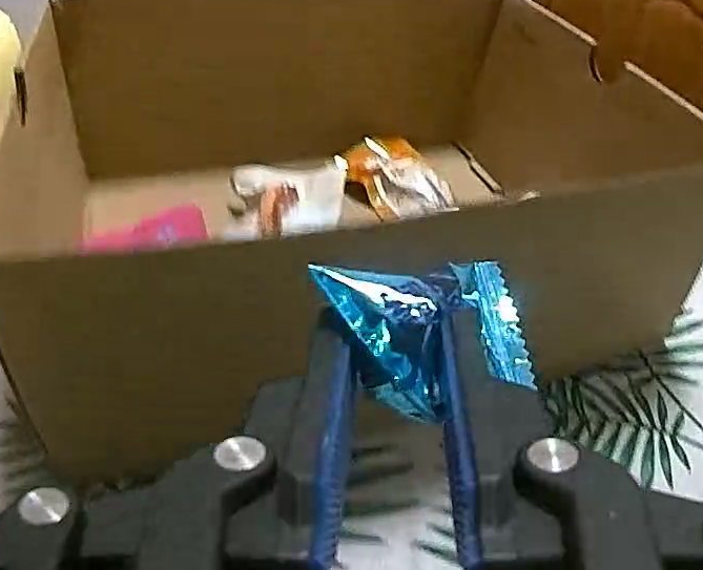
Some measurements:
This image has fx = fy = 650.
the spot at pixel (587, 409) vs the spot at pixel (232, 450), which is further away The spot at pixel (587, 409)
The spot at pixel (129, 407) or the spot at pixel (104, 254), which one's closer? The spot at pixel (104, 254)
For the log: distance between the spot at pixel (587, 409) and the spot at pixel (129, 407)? Approx. 20.5 cm
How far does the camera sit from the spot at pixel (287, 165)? Approx. 43.3 cm
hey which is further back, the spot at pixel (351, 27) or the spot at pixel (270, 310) The spot at pixel (351, 27)
